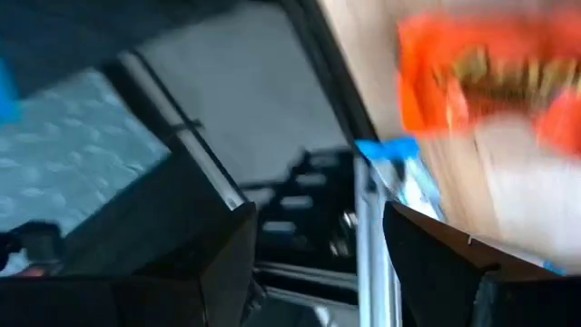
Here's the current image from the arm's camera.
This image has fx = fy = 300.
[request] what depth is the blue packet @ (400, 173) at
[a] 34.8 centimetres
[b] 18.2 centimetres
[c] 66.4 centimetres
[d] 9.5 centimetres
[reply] b
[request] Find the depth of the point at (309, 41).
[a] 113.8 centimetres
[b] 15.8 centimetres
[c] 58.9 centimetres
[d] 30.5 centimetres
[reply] b
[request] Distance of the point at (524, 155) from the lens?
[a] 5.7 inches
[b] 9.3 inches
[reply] a
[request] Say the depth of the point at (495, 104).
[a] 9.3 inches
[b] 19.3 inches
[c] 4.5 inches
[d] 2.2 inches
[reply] c
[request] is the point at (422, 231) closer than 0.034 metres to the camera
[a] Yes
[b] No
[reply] b
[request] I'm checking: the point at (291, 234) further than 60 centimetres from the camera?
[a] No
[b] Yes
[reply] a
